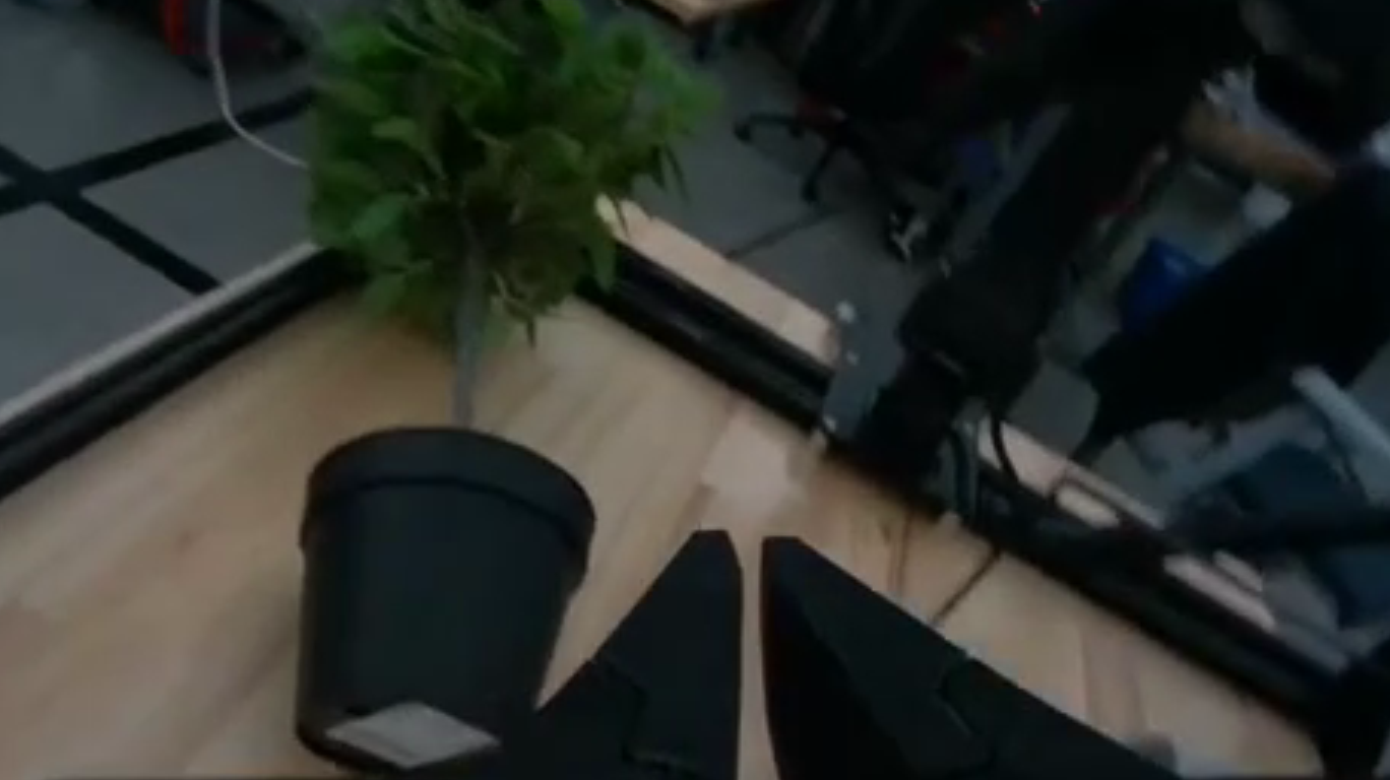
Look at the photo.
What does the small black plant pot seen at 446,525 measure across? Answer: About 9.6 centimeters
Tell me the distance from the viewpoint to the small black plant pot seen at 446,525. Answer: About 35.3 centimeters
